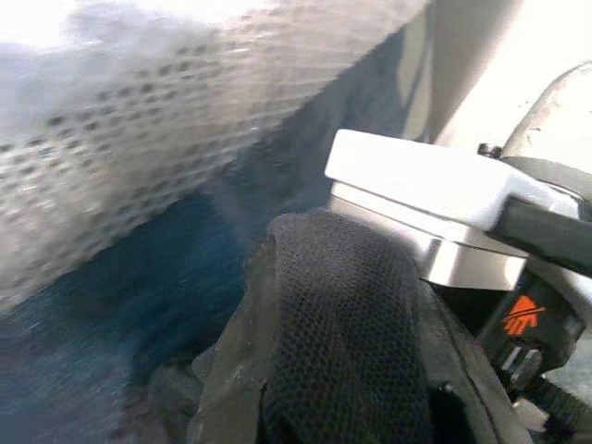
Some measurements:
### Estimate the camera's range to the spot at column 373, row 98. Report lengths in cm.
27.8cm

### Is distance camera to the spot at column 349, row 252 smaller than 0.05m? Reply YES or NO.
NO

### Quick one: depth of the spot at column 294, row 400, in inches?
2.2in

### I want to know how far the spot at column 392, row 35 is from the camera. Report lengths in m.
0.242m

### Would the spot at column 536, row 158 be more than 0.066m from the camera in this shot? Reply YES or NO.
YES

